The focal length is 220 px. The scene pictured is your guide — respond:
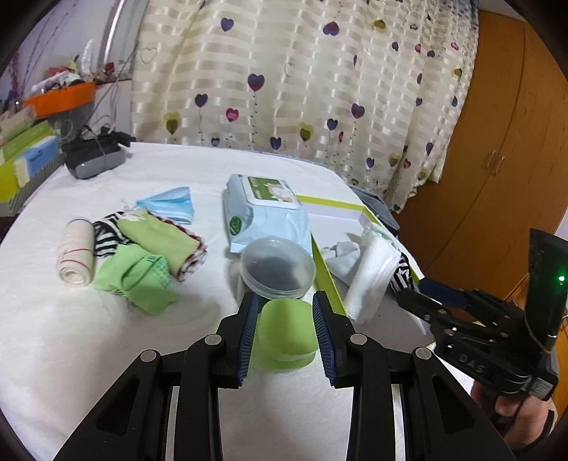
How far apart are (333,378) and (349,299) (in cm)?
16.6

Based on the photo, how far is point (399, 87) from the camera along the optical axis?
25.33 inches

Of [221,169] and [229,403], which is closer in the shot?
[229,403]

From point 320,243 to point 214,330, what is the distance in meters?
0.204

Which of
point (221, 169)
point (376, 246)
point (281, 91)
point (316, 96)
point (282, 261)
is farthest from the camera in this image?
point (316, 96)

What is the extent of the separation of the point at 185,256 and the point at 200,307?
0.054 meters

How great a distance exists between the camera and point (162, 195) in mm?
266

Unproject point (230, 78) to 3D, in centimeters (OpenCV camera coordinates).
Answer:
(-16.6, -51.2, 53.9)

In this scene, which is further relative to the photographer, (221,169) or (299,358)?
(221,169)

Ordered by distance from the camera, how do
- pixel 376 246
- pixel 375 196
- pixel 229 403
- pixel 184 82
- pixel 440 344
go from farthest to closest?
1. pixel 375 196
2. pixel 184 82
3. pixel 376 246
4. pixel 229 403
5. pixel 440 344

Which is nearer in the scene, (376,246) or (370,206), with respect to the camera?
(376,246)

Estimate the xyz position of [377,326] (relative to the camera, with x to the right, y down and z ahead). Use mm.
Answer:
(115, 104, 234)

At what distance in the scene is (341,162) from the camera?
901 millimetres

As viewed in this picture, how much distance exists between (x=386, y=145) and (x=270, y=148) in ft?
1.763

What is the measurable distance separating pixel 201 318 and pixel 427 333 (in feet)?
0.949

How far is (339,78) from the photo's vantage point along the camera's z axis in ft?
1.932

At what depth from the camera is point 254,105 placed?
0.647m

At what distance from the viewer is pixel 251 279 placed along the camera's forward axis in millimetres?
175

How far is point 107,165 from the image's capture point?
322 mm

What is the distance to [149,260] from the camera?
0.579ft

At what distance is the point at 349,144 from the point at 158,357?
97.3 cm

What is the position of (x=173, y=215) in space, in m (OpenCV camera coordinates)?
(-0.145, -0.033, 0.262)

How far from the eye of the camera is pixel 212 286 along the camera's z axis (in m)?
0.224
